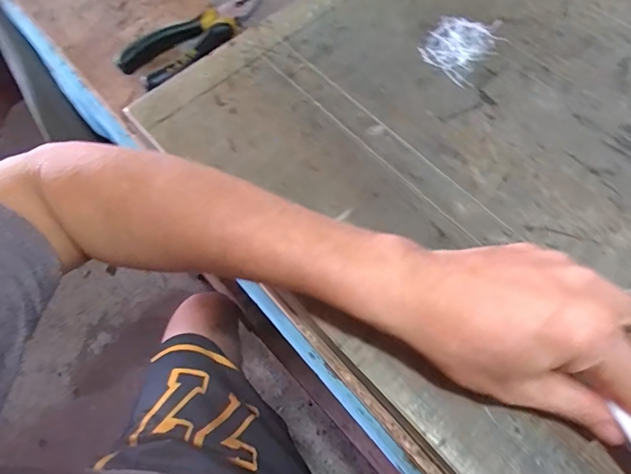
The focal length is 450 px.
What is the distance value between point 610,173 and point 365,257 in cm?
22.3

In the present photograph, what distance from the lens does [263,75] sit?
1.277 feet

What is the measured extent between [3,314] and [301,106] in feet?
0.84

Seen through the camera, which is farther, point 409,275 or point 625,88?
point 625,88

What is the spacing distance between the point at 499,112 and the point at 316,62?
164mm

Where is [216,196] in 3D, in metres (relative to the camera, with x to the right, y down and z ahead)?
(-0.056, -0.023, 0.253)

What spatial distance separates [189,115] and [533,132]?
0.929 feet

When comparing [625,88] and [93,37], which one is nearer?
[625,88]

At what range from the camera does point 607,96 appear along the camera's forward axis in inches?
14.31

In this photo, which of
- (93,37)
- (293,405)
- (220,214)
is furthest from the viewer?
(293,405)

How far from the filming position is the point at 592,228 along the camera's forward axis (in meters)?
0.32

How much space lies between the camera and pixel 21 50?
1.873ft

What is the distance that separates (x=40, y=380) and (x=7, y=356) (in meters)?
1.08

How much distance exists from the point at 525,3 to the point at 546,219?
22.7 cm

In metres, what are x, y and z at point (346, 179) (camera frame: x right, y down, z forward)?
(0.023, -0.044, 0.339)

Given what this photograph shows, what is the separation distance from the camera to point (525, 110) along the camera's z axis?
362mm

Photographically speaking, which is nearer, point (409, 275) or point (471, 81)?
point (409, 275)

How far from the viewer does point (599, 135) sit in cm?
34.6

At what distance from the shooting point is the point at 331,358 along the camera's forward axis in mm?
311

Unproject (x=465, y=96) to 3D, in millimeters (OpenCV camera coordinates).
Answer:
(125, -117, 370)

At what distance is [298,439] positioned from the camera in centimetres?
102.0

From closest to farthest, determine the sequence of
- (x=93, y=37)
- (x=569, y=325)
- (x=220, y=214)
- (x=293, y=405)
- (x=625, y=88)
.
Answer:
(x=569, y=325) < (x=220, y=214) < (x=625, y=88) < (x=93, y=37) < (x=293, y=405)

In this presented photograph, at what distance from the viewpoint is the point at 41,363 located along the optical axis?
1.14 m
